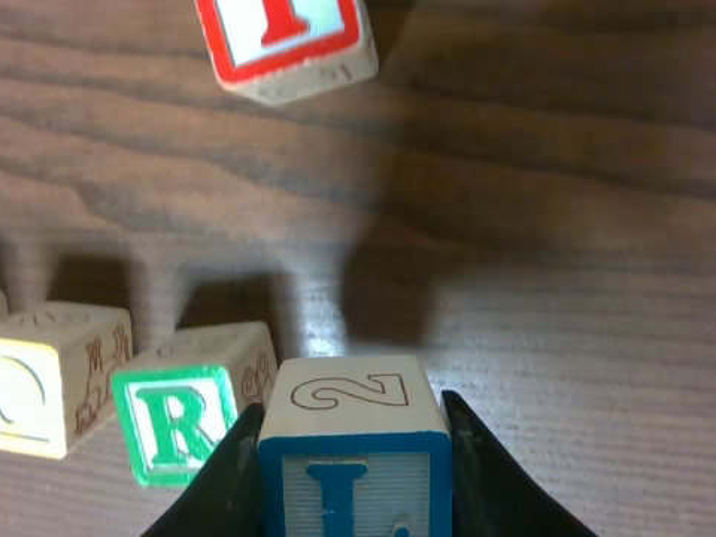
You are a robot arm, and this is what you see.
> How far do you reckon the spot at column 481, row 315 is from the spot at column 597, row 134? Report lengths in cm.
About 5.1 centimeters
> Depth order question: does the spot at column 525, row 318 come after the spot at column 328, row 478 going away from the camera? Return a boolean.
True
> What's the depth of the spot at column 603, row 85 in this frame? Report lengths in cm.
About 11.1 centimeters
> Find the depth of the spot at column 597, row 134. Report lengths in cm.
About 11.4 centimeters
> Distance of the spot at column 481, row 315 from the lens? Report lengths in cm.
About 12.5 centimeters
> If I'm looking through this camera, how far away is the spot at column 324, row 236? Report lengths in cm.
About 12.7 centimeters
> Along the viewing direction, how far away is the spot at column 413, row 27? Report lengths in cm.
About 11.4 centimeters
